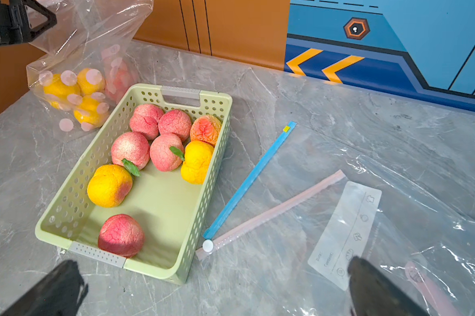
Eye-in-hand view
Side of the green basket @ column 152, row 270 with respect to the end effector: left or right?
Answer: Left!
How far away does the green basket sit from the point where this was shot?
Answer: Approximately 12.2 inches.
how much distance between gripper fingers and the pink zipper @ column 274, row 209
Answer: That's about 14.0 inches.
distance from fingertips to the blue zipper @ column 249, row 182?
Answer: Estimated at 14.8 inches.
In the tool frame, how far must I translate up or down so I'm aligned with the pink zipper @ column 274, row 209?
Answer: For the arm to point straight at the pink zipper @ column 274, row 209, its up/down shift in the gripper's frame is 8.7 inches down.
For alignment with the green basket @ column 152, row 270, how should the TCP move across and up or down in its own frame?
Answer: It's 2.8 inches to the left and 7.7 inches down in the gripper's frame.
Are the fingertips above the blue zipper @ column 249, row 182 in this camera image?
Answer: No.
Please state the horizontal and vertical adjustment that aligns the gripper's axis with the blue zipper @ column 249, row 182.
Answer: To line the gripper up with the blue zipper @ column 249, row 182 in its own frame, it should move 2.3 inches to the right and 8.2 inches down.
